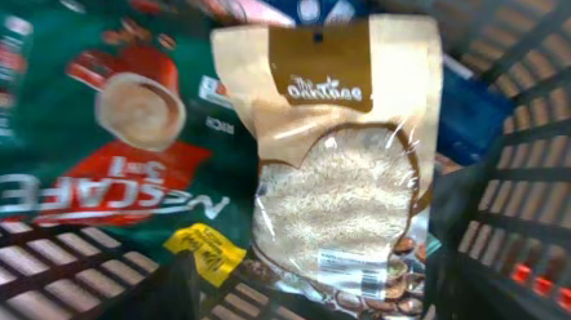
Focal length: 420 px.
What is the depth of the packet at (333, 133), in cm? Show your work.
Actual size ≈ 21.0 cm
Endpoints: (325, 28), (349, 313)
Size in the image = √((349 - 325)² + (313 - 28)²) = 286 px
Depth = focal length × actual size / size in the image = 420 × 21.0 / 286 = 30.8 cm
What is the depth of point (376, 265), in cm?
29.2
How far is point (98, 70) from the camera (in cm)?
24.9
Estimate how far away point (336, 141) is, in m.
0.293
